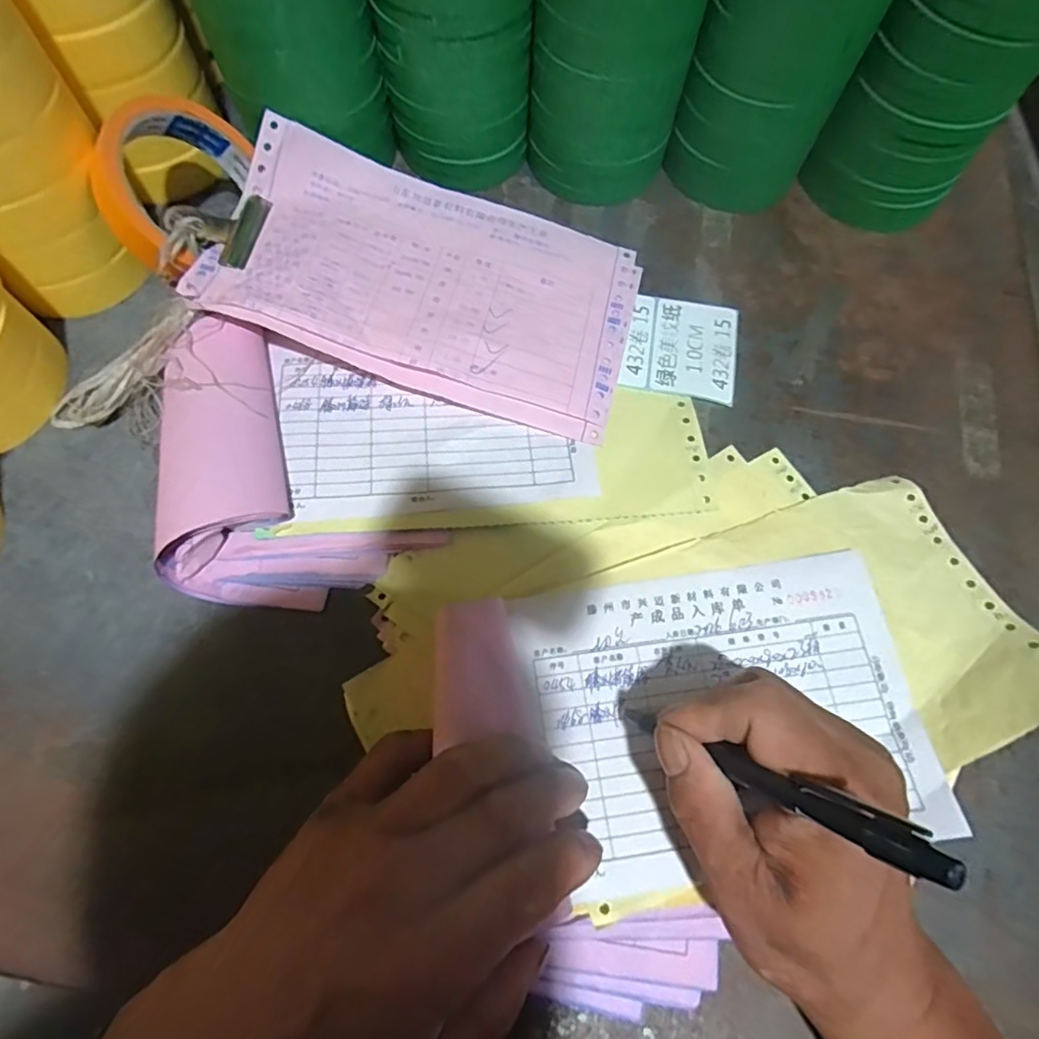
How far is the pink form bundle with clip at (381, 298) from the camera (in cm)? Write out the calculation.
Opposite edges: (196, 260), (607, 421)
Real span parallel to the image plane ~ 26.1 cm
Span in pixels = sqrt((607 - 196)**2 + (421 - 260)**2) = 441 px
Focal length ~ 580 px
Depth = focal length * real span / span in pixels = 580 * 26.1 / 441 = 34.3 cm
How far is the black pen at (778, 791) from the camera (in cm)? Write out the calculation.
Opposite edges: (627, 708), (965, 879)
Real span parallel to the image plane ~ 13.3 cm
Span in pixels = sqrt((965 - 627)**2 + (879 - 708)**2) = 379 px
Depth = focal length * real span / span in pixels = 580 * 13.3 / 379 = 20.4 cm
